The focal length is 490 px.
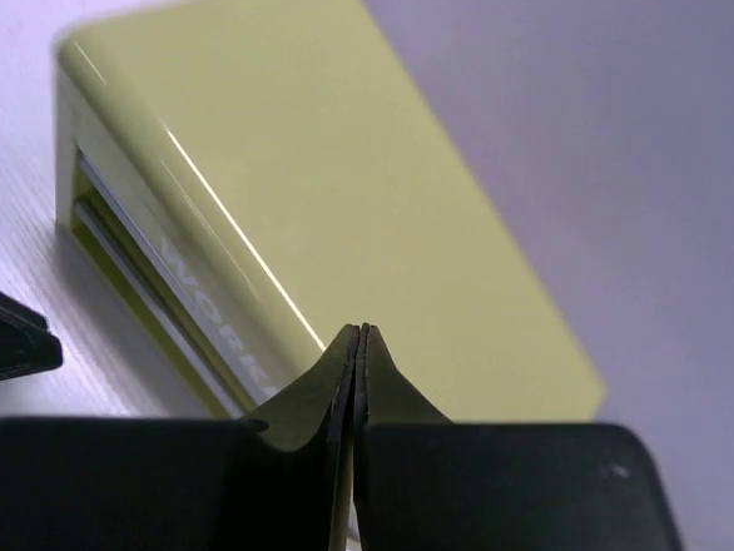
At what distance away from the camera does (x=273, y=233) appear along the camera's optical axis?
7.58 inches

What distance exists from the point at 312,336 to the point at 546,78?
32.3 centimetres

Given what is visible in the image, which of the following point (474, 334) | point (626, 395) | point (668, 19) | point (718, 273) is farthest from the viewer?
point (626, 395)

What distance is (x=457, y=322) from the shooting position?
22.9 centimetres

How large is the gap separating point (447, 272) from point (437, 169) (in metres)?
0.05

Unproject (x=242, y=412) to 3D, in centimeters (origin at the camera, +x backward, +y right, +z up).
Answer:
(-29.1, -7.4, -8.1)

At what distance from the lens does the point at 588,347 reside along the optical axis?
500 mm

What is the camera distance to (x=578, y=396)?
0.856ft

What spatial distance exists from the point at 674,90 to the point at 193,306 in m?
0.35

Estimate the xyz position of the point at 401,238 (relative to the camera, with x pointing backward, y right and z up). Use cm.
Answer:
(-22.4, 1.6, 1.7)

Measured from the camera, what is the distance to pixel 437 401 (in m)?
0.21

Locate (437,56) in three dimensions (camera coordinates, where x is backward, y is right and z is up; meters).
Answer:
(-0.454, 0.066, 0.203)

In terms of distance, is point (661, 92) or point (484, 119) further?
point (484, 119)

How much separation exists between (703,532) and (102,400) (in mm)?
608

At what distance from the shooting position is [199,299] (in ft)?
0.73

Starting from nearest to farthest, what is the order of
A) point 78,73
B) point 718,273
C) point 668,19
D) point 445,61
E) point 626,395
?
point 78,73 < point 668,19 < point 718,273 < point 445,61 < point 626,395

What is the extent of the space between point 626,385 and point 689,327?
0.333ft

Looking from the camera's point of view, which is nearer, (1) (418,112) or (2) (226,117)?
(2) (226,117)

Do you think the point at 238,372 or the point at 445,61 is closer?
the point at 238,372

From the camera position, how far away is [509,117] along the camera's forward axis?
0.43 meters

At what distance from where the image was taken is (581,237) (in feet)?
1.46

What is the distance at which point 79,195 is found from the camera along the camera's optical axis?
0.27 metres

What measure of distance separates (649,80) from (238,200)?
0.32m
